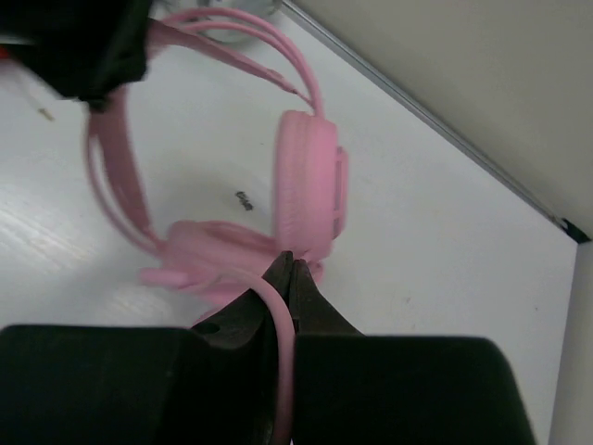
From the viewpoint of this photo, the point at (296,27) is 23 in away.
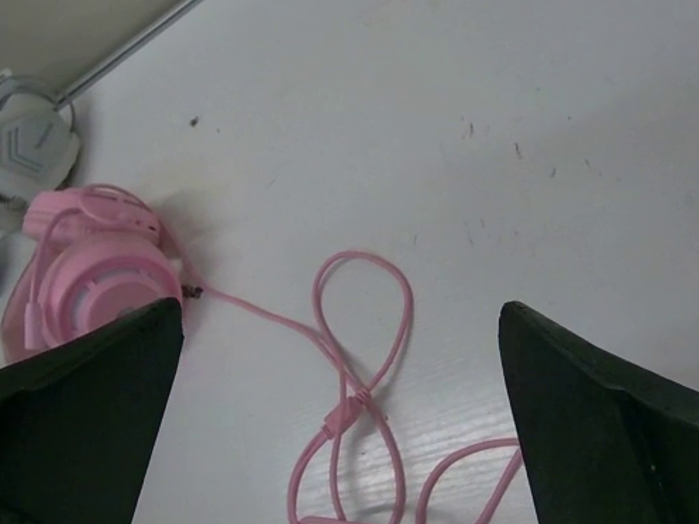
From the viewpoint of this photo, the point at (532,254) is 13 in away.
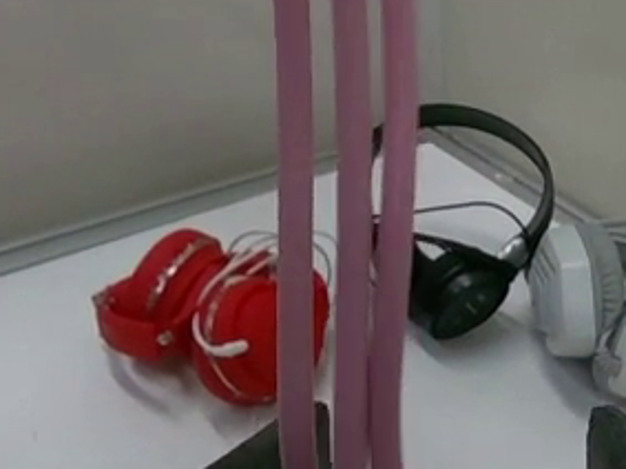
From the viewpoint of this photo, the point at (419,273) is 23 in away.
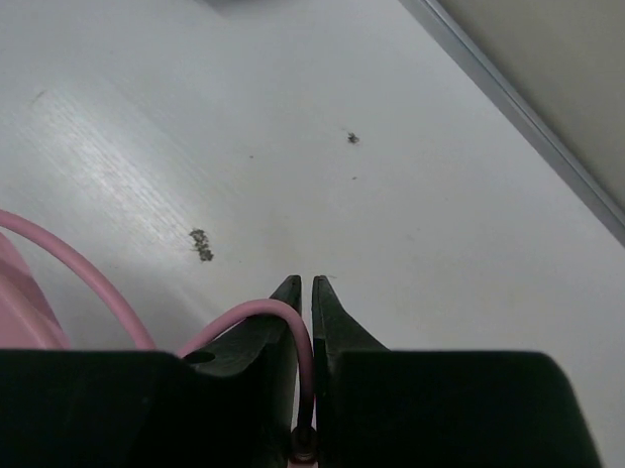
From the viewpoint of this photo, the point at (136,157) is 13 in away.
